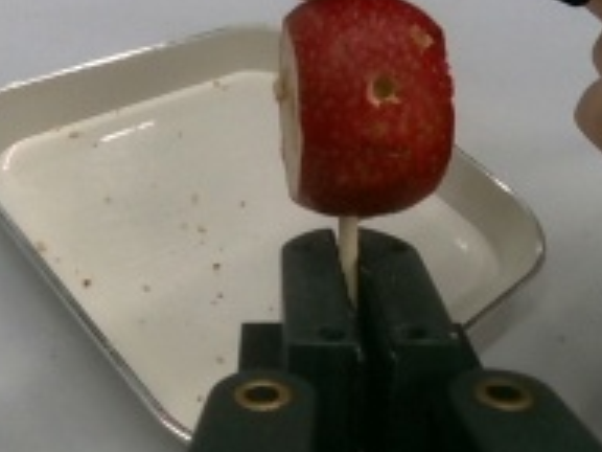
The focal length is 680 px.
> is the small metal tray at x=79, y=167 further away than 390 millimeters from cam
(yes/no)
no
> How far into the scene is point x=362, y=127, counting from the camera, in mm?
84 millimeters
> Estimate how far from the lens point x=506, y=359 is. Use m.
0.212 meters
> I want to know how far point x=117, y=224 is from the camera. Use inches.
8.2 inches
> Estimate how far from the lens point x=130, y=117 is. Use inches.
9.6 inches
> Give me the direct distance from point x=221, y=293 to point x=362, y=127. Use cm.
12.3 centimeters
